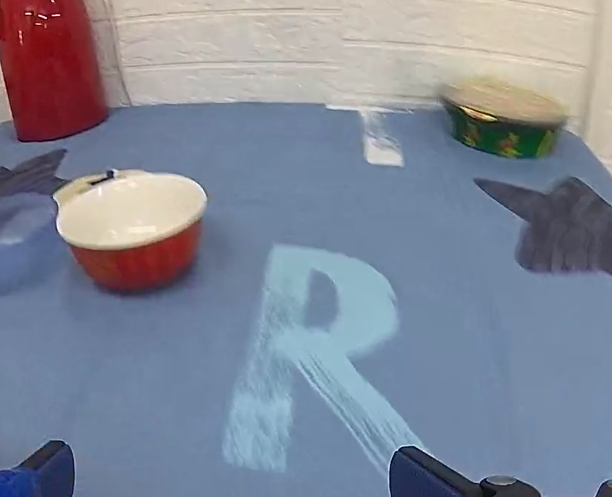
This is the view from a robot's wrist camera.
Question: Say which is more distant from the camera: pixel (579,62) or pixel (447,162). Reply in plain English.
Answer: Looks like pixel (579,62).

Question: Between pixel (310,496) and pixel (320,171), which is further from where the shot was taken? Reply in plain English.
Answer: Pixel (320,171) lies farther out.

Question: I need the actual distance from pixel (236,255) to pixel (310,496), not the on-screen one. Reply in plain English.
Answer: roughly 218 mm

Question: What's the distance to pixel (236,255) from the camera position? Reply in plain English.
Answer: Around 421 mm.

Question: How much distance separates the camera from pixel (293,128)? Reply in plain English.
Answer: 659 mm, roughly.

